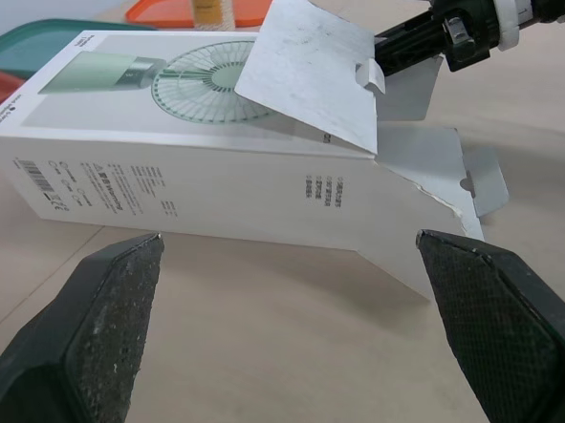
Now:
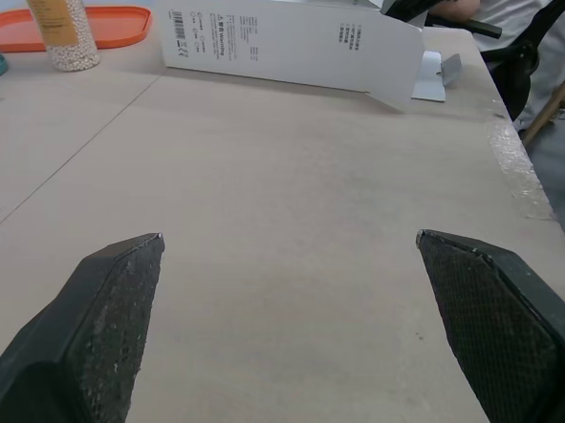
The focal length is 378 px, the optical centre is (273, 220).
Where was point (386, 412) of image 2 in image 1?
hidden
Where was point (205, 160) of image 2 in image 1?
hidden
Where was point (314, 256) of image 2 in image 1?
hidden
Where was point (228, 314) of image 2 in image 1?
[342, 268]
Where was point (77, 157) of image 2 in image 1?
hidden
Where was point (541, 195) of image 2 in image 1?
out of view
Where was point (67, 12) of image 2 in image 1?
out of view
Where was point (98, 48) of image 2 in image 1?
[237, 26]
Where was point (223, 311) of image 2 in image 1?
[337, 265]
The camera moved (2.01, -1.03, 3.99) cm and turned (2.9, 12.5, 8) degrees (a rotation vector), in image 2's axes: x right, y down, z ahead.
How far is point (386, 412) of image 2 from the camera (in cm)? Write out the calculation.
Match in image 1: hidden, so can't triangulate
Depth ≈ 16.8 cm
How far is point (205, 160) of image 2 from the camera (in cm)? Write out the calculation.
Match in image 1: hidden, so can't triangulate
Depth ≈ 31.2 cm
